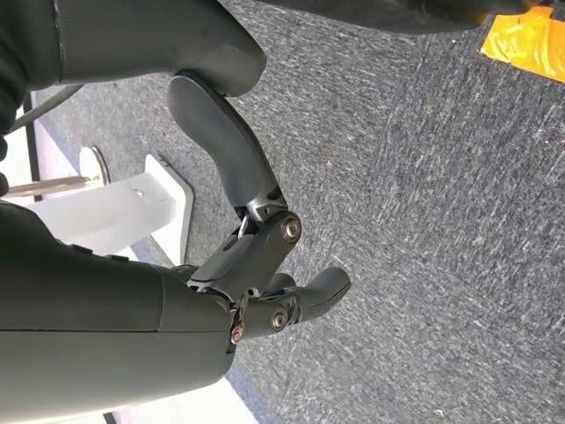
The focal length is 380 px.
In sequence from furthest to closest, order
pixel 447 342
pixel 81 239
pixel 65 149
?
pixel 65 149 → pixel 81 239 → pixel 447 342

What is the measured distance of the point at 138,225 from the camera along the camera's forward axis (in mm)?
1174

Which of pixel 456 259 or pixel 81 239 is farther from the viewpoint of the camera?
pixel 81 239

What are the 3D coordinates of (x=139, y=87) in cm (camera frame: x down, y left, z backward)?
(-43.2, 49.5, -130.1)

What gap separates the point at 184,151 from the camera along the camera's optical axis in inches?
46.11

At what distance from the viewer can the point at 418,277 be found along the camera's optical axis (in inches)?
26.32

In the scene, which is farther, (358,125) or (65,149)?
(65,149)

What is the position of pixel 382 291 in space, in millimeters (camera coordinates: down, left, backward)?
(153, -192, -731)

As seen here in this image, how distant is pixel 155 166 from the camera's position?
4.152 feet

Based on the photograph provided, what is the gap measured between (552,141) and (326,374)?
2.205 ft

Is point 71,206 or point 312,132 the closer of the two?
point 312,132

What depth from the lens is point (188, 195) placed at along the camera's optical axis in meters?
1.18

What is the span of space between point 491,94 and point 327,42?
0.31 m

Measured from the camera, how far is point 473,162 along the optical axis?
1.848 feet

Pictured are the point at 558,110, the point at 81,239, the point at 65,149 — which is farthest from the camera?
the point at 65,149

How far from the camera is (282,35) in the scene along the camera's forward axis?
778mm

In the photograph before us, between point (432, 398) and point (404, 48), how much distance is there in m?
0.62

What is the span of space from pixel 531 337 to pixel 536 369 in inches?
1.97

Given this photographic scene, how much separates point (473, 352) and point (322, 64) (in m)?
0.57

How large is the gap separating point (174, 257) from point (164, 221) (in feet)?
0.49

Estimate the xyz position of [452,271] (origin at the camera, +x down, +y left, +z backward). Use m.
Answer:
(0.097, -0.276, -0.622)

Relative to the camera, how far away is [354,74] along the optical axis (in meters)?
0.68

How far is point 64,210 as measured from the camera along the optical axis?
3.665ft
